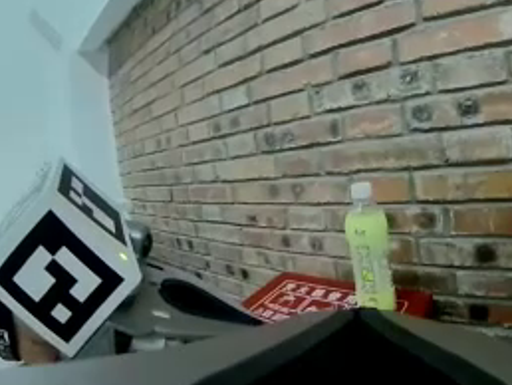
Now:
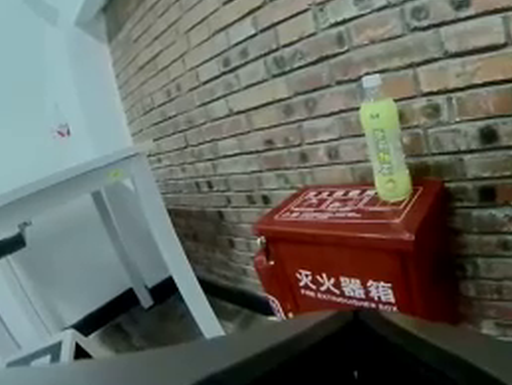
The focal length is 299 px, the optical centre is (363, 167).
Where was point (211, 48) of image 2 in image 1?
[203, 109]
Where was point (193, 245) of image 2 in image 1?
hidden
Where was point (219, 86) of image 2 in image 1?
[207, 149]
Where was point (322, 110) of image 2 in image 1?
[309, 198]
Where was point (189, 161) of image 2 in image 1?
[173, 216]
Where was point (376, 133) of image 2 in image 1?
[360, 250]
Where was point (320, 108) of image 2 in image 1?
[307, 195]
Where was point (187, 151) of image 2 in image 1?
[171, 206]
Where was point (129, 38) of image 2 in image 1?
[128, 78]
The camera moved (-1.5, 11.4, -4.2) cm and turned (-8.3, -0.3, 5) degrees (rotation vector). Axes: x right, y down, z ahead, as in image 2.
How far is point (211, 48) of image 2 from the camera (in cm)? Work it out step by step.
Same point in image 1: (203, 109)
Lens distortion: too large to triangulate
Depth ≈ 77.8 cm
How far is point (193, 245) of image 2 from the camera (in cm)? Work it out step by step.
Same point in image 1: hidden, so can't triangulate
Depth ≈ 122.0 cm
